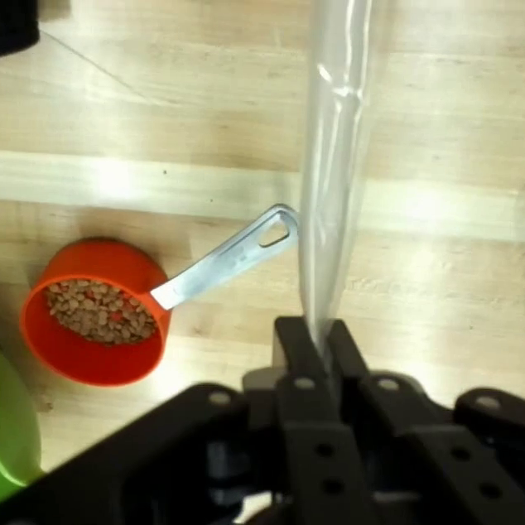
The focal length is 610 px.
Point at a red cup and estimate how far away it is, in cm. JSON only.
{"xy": [107, 262], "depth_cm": 29.0}
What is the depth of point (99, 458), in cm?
10.1
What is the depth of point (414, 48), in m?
0.23
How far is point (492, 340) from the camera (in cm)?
31.6
